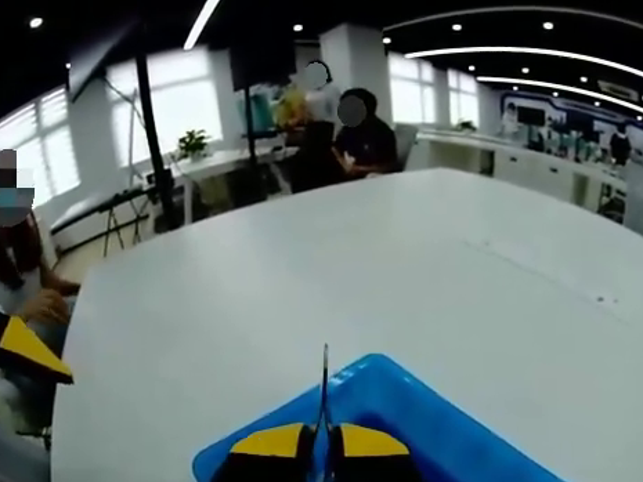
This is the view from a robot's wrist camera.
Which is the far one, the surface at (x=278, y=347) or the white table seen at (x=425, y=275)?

white table seen at (x=425, y=275)

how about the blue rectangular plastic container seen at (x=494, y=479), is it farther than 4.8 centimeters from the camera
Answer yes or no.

yes

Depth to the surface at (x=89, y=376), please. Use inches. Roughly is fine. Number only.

8

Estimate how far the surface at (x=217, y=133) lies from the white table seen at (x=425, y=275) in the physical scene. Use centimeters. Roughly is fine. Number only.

414

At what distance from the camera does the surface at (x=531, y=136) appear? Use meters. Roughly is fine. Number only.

3.95

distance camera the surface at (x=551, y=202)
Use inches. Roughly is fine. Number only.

26

